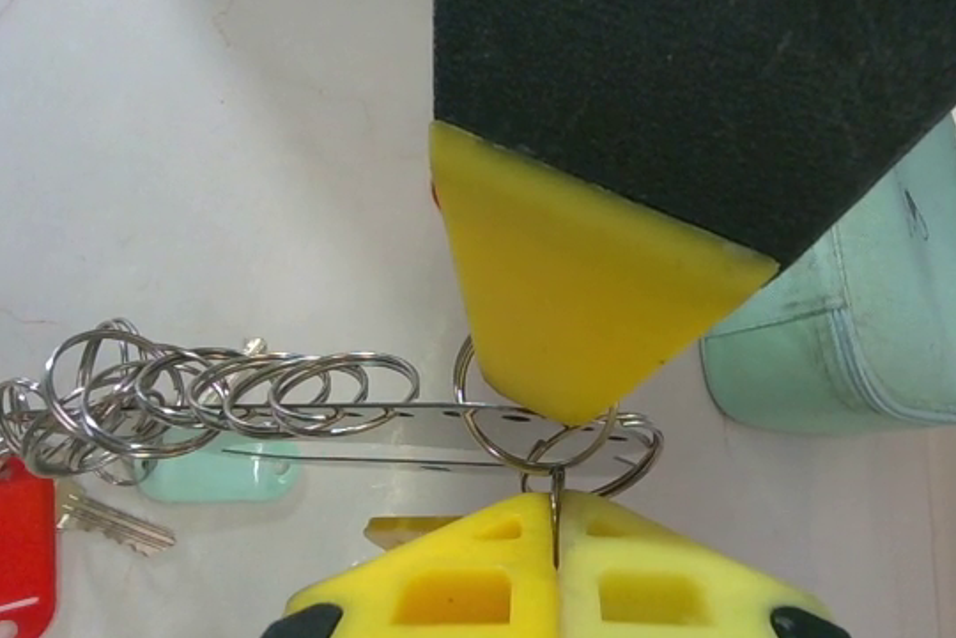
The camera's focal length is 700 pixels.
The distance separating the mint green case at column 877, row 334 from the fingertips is 30.4 centimeters.
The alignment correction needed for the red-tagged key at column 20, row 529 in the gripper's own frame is 13.6 centimeters to the left and 6.4 centimeters down.
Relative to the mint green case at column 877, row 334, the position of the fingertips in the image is lower.
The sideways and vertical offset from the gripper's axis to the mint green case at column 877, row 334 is 16.3 centimeters to the right and 10.9 centimeters down.
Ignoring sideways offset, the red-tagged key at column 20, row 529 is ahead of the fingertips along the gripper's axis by 5.8 centimeters.
